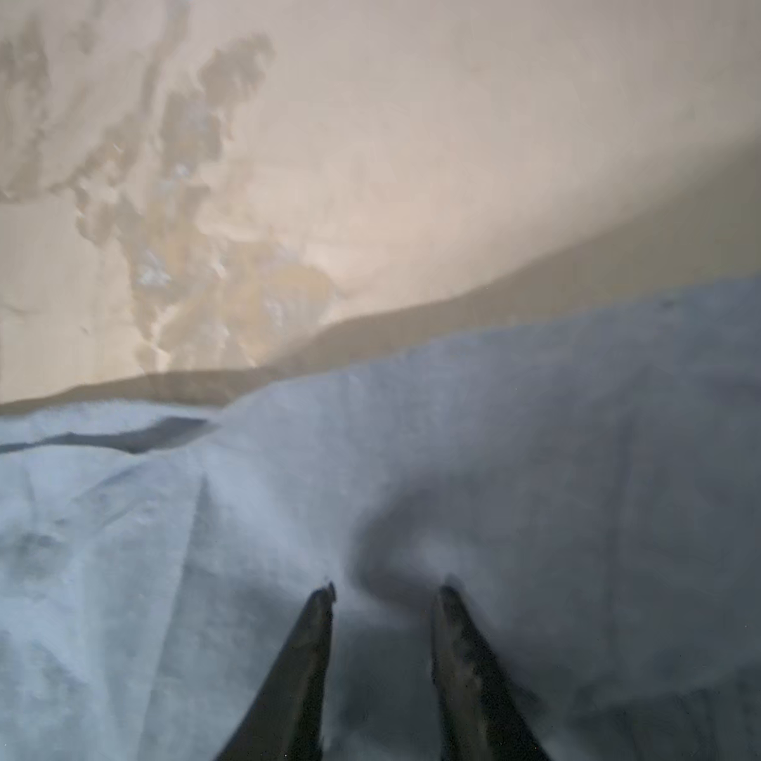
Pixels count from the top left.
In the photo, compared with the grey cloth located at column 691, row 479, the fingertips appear lower.
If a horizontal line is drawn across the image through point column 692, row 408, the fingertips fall below it.
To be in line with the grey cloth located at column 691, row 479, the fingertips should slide 2 inches right.
